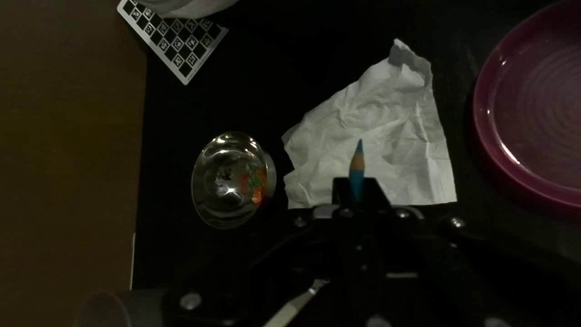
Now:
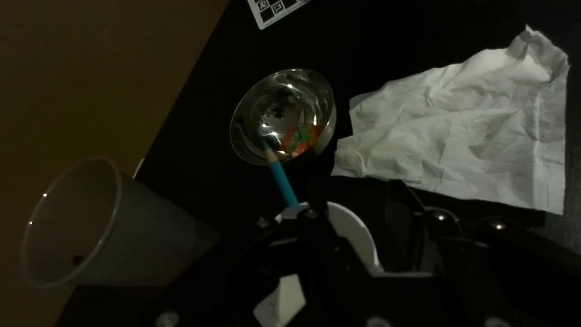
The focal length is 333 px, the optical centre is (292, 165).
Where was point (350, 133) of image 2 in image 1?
[292, 168]
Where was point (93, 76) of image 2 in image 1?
[61, 193]
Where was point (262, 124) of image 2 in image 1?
[218, 187]
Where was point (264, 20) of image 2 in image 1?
[185, 75]
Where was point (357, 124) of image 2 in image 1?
[295, 157]
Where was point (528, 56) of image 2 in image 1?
[404, 65]
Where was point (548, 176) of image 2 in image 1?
[440, 172]
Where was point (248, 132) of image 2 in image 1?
[209, 203]
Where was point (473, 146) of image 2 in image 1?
[385, 155]
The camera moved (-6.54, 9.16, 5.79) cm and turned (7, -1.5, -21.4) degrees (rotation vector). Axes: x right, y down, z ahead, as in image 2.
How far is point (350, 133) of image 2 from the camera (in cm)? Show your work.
Match in image 1: (292, 168)
Lens distortion: small
Without the rotation = (292, 168) rotated by (-7, 1.5, 21.4) degrees = (292, 209)
Shift in y = 209 − 133 = 76 px
Pixels from centre = 209 − 165 = 44 px
Depth = (focal length × move down − pixels from centre × move ahead) ÷ shift = (333 × 9.16 − 44 × 5.79) ÷ 76 = (3050.28 − 254.76) ÷ 76 = 2795.52 ÷ 76 = 36.8 cm
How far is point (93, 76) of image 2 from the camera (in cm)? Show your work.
Match in image 1: (61, 193)
Lens distortion: small
Without the rotation = (61, 193) rotated by (-7, 1.5, 21.4) degrees = (71, 149)
Shift in y = 149 − 76 = 73 px
Pixels from centre = 149 − 165 = -16 px
Depth = (focal length × move down − pixels from centre × move ahead) ÷ shift = (333 × 9.16 − (-16) × 5.79) ÷ 73 = (3050.28 − (-92.64)) ÷ 73 = 3142.92 ÷ 73 = 43.1 cm
